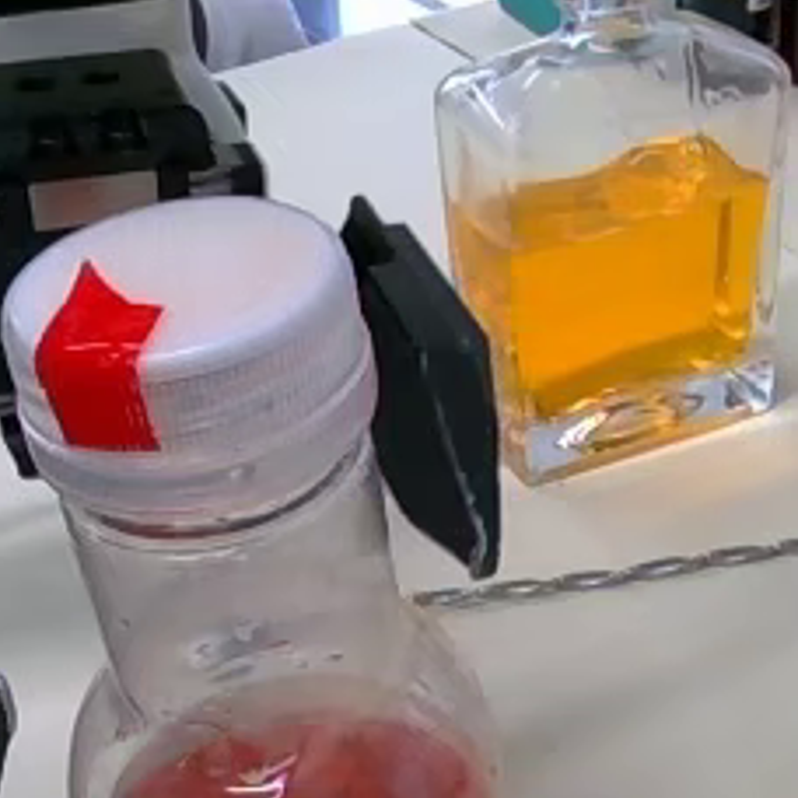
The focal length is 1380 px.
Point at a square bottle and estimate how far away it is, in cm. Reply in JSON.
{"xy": [614, 246], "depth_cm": 39.1}
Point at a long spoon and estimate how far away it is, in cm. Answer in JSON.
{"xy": [680, 572], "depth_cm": 39.1}
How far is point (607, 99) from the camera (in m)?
0.385
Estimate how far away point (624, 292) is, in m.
0.399
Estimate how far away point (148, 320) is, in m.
0.129
